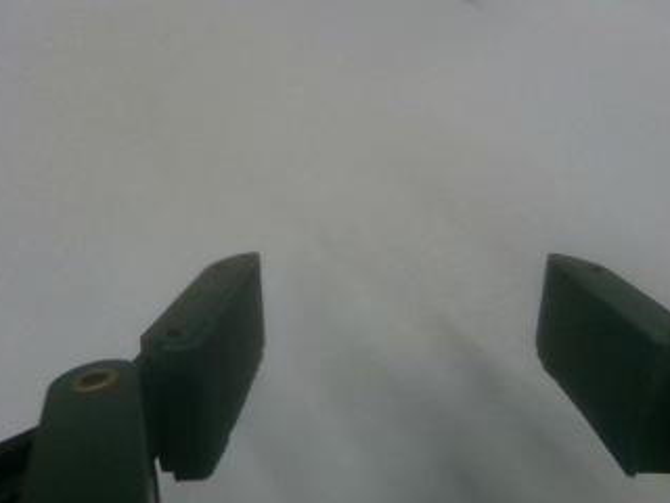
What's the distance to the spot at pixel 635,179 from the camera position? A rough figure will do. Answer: It's about 17 cm away.
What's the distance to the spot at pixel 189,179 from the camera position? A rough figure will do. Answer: It's about 18 cm away.
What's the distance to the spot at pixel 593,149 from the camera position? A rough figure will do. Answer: It's about 18 cm away.
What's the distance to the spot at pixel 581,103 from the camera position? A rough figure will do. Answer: It's about 19 cm away.
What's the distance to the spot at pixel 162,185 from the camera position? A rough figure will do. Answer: It's about 18 cm away.
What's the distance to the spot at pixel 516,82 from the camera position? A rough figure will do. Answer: It's about 20 cm away.
